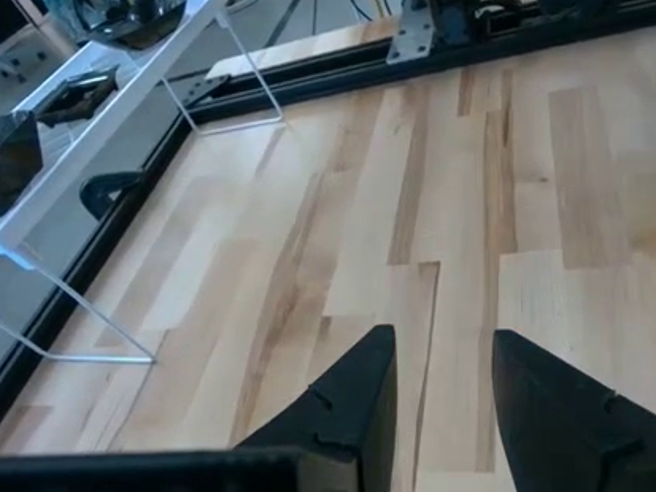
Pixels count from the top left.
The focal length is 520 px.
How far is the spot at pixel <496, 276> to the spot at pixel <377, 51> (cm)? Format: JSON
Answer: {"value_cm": 38.8}
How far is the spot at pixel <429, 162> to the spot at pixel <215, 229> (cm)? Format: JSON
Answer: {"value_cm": 22.1}
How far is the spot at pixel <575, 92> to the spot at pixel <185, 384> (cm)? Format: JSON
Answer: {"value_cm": 42.0}
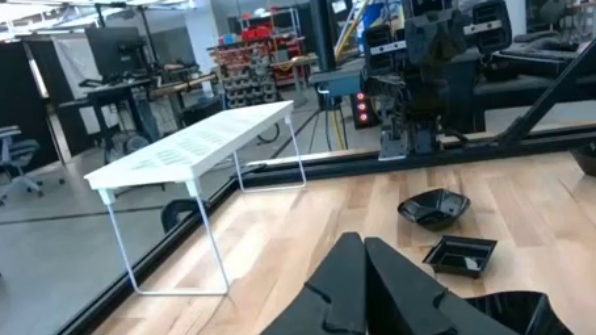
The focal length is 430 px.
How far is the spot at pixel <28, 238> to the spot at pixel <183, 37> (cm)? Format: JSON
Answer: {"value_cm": 232.8}
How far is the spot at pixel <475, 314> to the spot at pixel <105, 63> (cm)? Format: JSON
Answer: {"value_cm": 445.3}
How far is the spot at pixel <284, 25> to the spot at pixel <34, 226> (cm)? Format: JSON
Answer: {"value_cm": 280.7}
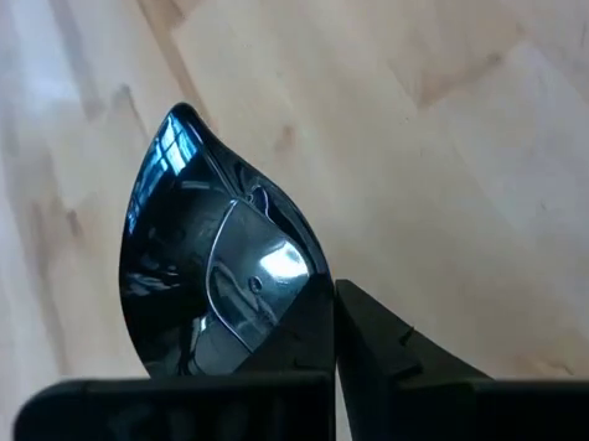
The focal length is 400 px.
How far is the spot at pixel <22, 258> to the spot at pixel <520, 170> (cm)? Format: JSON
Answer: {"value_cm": 32.2}
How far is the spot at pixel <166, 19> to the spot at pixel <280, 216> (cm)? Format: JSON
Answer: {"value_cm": 19.9}
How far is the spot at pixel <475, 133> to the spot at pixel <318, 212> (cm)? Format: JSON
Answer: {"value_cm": 6.9}
